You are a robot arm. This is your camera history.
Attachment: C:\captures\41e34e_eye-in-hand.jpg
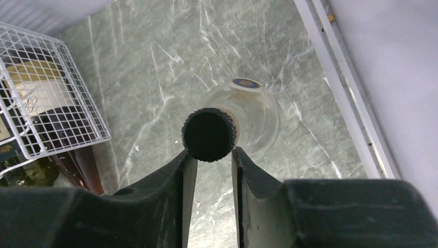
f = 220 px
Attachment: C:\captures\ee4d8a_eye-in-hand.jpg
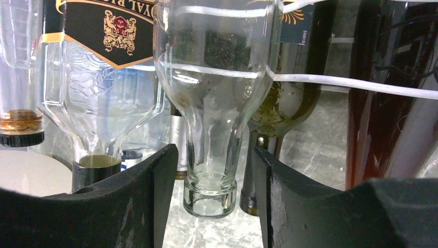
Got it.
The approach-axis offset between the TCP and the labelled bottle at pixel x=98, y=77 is 0.8 centimeters.
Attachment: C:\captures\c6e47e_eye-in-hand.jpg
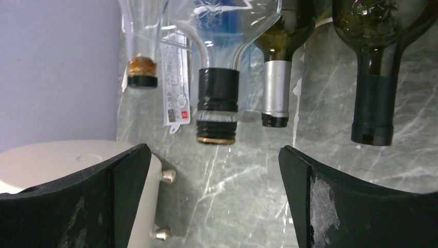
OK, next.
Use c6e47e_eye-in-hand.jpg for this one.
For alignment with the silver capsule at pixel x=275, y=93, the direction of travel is right.
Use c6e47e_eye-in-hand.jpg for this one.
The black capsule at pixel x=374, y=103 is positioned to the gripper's right.
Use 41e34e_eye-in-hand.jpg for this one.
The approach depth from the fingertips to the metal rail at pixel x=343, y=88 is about 18.1 centimeters.
